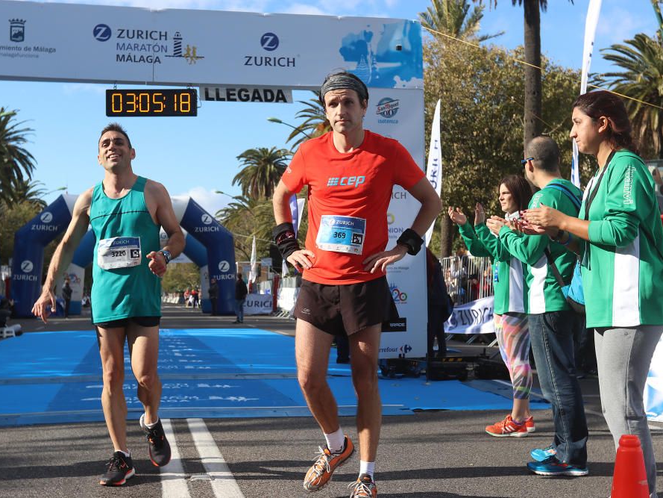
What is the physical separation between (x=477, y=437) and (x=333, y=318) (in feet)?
8.92

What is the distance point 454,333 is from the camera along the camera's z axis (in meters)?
16.2

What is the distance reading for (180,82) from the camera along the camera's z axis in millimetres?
12779

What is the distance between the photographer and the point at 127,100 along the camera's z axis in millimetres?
13289

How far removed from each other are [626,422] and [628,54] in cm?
3539

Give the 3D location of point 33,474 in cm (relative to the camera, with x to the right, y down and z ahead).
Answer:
(-189, 143, 522)

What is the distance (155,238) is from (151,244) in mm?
58

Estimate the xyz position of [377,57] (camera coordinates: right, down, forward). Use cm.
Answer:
(67, -277, 1190)

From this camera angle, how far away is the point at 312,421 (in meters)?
7.29

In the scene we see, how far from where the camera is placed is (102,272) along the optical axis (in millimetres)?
5109

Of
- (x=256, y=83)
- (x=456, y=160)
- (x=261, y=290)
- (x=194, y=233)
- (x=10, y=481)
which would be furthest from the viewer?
(x=261, y=290)

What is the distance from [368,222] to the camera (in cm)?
434

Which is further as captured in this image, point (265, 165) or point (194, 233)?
point (265, 165)

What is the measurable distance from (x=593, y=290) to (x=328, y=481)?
1.77 meters

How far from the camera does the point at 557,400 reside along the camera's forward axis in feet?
16.6

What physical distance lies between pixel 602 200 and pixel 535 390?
20.2ft

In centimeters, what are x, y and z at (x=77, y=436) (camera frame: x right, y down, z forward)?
(-200, 148, 649)

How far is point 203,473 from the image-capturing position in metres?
5.11

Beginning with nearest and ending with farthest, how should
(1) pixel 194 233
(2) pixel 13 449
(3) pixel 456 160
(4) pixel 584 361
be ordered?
1. (2) pixel 13 449
2. (4) pixel 584 361
3. (3) pixel 456 160
4. (1) pixel 194 233

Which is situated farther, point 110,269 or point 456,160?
point 456,160

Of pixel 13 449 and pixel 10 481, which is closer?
pixel 10 481

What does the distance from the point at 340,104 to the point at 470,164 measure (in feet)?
88.4

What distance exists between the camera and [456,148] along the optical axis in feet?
101
